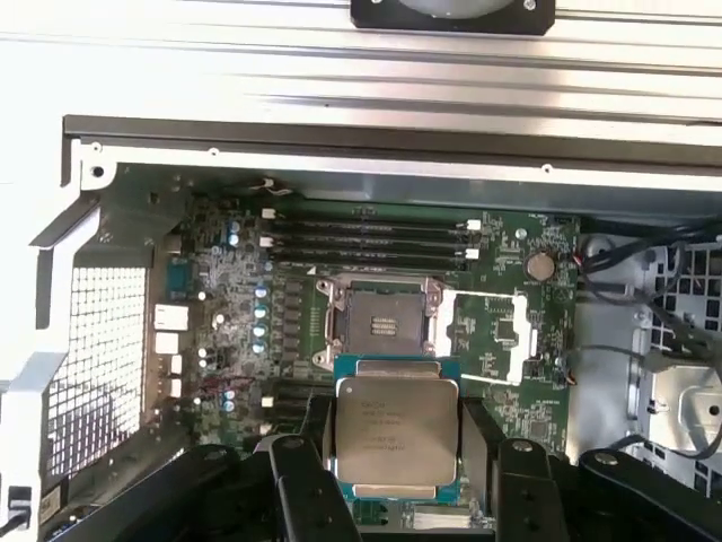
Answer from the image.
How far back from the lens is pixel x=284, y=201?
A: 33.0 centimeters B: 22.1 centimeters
A
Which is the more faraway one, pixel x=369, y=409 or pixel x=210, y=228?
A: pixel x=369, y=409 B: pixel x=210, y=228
B
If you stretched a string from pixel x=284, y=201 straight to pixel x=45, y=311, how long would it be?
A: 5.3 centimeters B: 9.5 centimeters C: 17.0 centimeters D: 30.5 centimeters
C
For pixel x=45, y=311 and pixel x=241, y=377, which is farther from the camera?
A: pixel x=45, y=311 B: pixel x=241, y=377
B
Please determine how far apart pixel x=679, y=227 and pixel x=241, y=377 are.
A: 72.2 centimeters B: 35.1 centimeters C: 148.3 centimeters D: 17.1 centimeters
B
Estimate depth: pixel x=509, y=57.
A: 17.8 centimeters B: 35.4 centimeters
B
